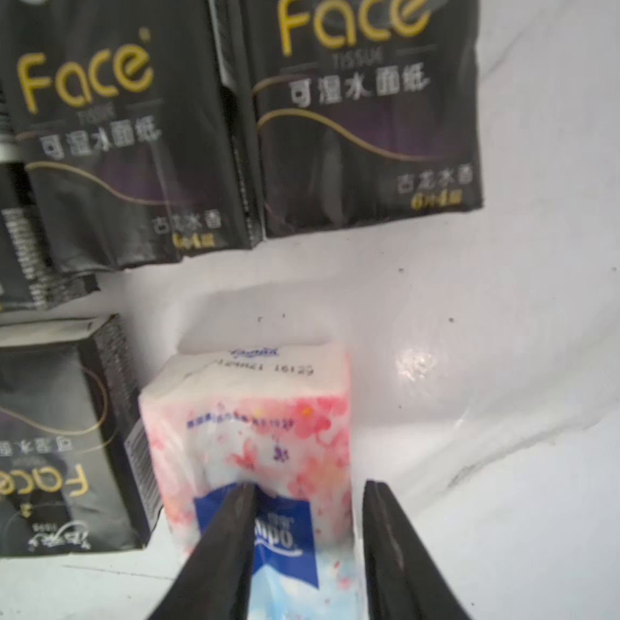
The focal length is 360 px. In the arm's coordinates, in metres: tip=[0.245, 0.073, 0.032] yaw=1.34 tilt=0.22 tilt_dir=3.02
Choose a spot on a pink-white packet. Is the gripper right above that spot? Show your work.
Pink-white packet: pixel (254, 416)
Going straight down, the gripper lands at: (313, 504)
Error right in the image: about -0.013 m
Error up in the image: about 0.027 m
Image right, in the arm's axes = (cos(yaw), sin(yaw)) = (cos(1.34), sin(1.34)) = (0.229, 0.973)
Image up, in the arm's axes = (-sin(yaw), cos(yaw)) = (-0.973, 0.229)
Move = error right * image right + error up * image up = -0.013 * (0.229, 0.973) + 0.027 * (-0.973, 0.229) = (-0.029, -0.006) m
Target = tip + move = (0.245, 0.073) + (-0.029, -0.006) = (0.216, 0.067) m
Length of the move = sqrt((-0.029)^2 + (-0.006)^2) = 0.030 m
Lined up (within 0.02 m)? 0.030 >= 0.02, so no
